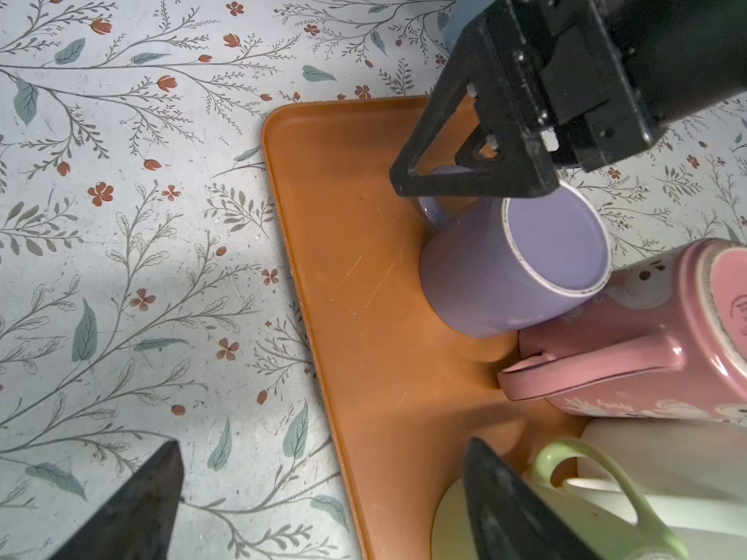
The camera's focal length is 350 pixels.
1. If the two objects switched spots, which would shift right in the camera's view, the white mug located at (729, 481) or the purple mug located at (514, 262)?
the purple mug
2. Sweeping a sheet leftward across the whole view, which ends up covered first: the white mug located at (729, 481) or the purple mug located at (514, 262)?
the white mug
